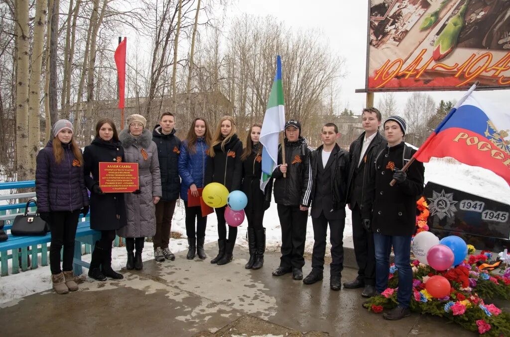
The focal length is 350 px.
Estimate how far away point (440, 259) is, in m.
3.859
